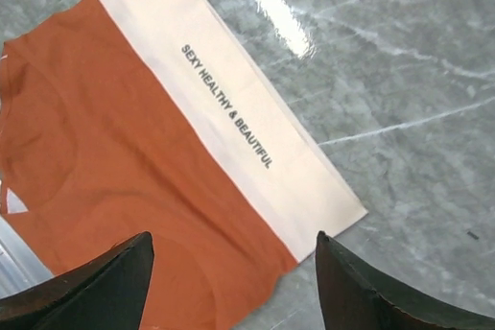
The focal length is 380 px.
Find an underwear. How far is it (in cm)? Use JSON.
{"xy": [140, 123], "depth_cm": 33.9}
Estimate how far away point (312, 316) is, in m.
0.354
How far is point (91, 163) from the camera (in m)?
0.353
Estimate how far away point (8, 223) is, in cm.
38.4
